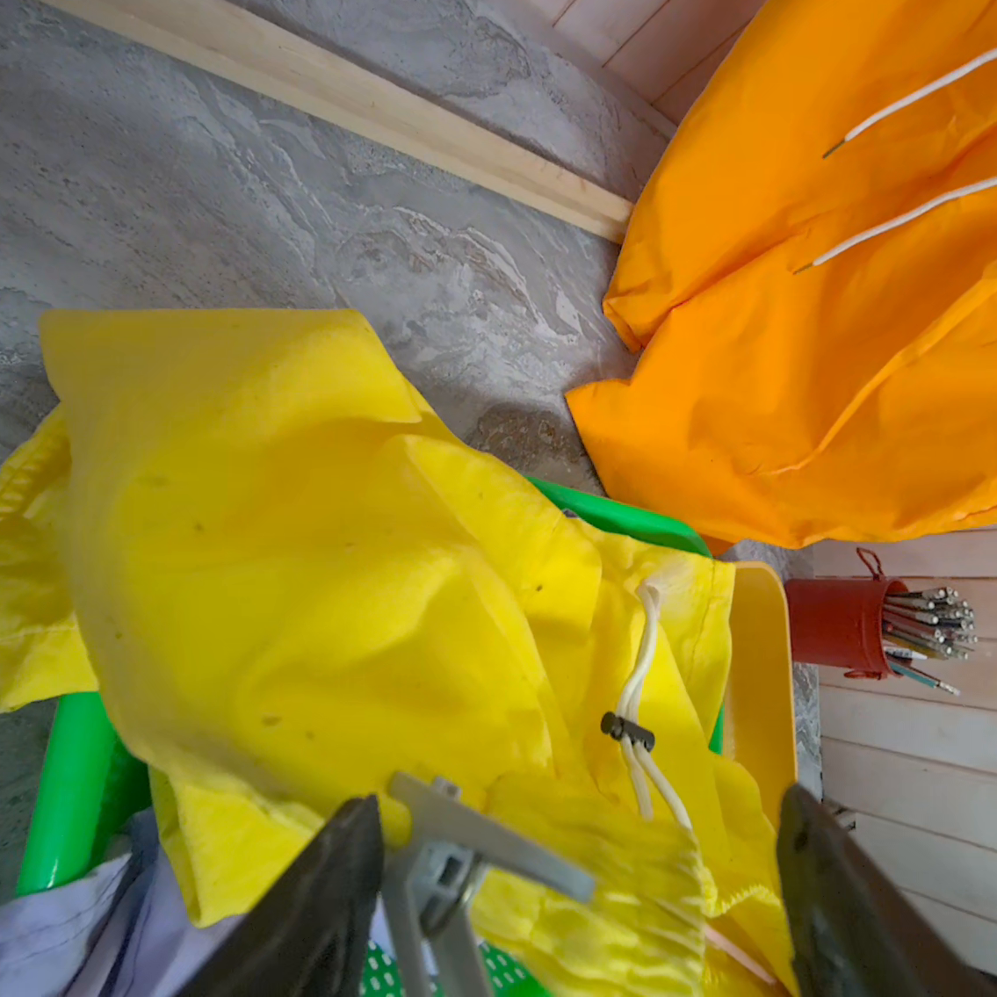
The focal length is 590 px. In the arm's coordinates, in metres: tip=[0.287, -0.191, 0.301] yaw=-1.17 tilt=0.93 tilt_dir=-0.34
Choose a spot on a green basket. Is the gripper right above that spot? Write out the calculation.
Green basket: at (92, 790)
Where the gripper would land: (209, 661)
Gap right in the picture ≈ -0.049 m
Gap up in the picture ≈ -0.028 m
Picture right, in the arm's axes = (cos(yaw), sin(yaw)) = (cos(-1.17), sin(-1.17)) = (0.390, -0.921)
Picture up, in the arm's axes = (-sin(yaw), cos(yaw)) = (0.921, 0.390)
Move = gap right · picture right + gap up · picture up = -0.049 · (0.390, -0.921) + (-0.028) · (0.921, 0.390) = (-0.045, 0.034) m
Target = tip + move = (0.287, -0.191) + (-0.045, 0.034) = (0.242, -0.157) m
Length of the move = √((-0.045)² + 0.034²) = 0.056 m
Lined up (within 0.02 m)? 0.056 ≥ 0.02, so no
